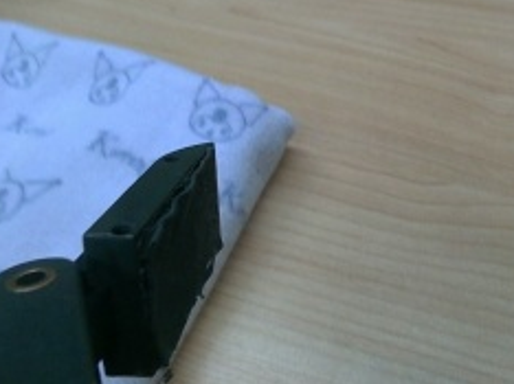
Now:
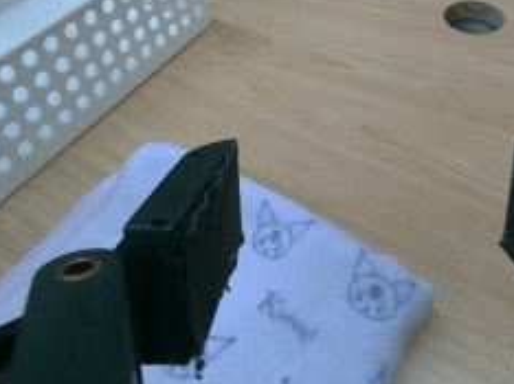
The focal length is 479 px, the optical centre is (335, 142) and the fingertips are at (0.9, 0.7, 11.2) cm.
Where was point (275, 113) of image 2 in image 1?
[138, 6]
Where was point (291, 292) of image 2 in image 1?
[126, 130]
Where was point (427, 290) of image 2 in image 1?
[281, 115]
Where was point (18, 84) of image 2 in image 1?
out of view
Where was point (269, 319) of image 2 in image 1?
[101, 157]
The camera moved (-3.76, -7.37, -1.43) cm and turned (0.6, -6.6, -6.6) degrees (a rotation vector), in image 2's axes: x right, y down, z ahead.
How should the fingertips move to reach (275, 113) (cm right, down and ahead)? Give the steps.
Same point in image 1: (138, 6)
Lens distortion: small
Without the rotation = (138, 6) rotated by (-0.6, 6.6, 6.6) degrees = (216, -1)
Shift in y = -1 − 113 = -114 px
Pixels from centre = -1 − 142 = -143 px
Depth = (focal length × move down − pixels from centre × move ahead) ÷ shift = (479 × (-7.37) − (-143) × (-1.43)) ÷ (-114) = (-3530.23 − 204.49) ÷ (-114) = -3734.72 ÷ (-114) = 32.8 cm
Right of the camera = (x − centre x) × depth ÷ focal length = (275 − 335) × 32.8 ÷ 479 = -4.1 cm
Down from the camera = (y − centre y) × depth ÷ focal length = (113 − 142) × 32.8 ÷ 479 = -2.0 cm
Offset = (right, down, depth) − fingertips = (-4.1, -2.0, 32.8) − (0.9, 0.7, 11.2) = (-5.0, -2.7, 21.6) cm
Would closing now pinch that exact spot? no
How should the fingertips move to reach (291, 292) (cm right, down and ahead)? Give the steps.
Same point in image 1: (126, 130)
Lens distortion: small
Without the rotation = (126, 130) rotated by (-0.6, 6.6, 6.6) degrees = (191, 116)
Shift in y = 116 − 292 = -176 px
Pixels from centre = 116 − 142 = -26 px
Depth = (focal length × move down − pixels from centre × move ahead) ÷ shift = (479 × (-7.37) − (-26) × (-1.43)) ÷ (-176) = (-3530.23 − 37.18) ÷ (-176) = -3567.41 ÷ (-176) = 20.3 cm
Right of the camera = (x − centre x) × depth ÷ focal length = (291 − 335) × 20.3 ÷ 479 = -1.9 cm
Down from the camera = (y − centre y) × depth ÷ focal length = (292 − 142) × 20.3 ÷ 479 = 6.4 cm
Offset = (right, down, depth) − fingertips = (-1.9, 6.4, 20.3) − (0.9, 0.7, 11.2) = (-2.8, 5.7, 9.1) cm
Would closing now pinch that exact spot? no
